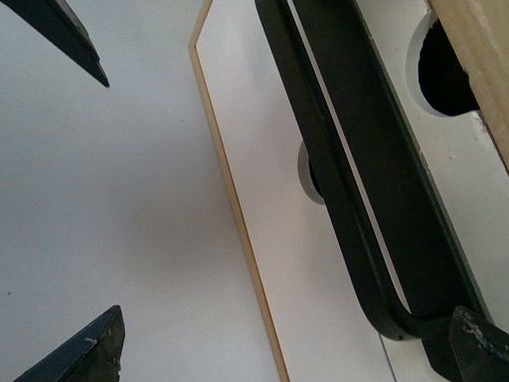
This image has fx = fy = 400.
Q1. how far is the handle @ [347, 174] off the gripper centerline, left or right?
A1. 2.8 cm right

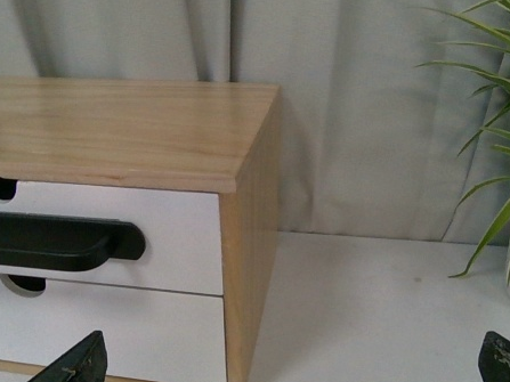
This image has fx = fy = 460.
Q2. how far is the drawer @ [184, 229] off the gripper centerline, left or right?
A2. 4.9 cm left

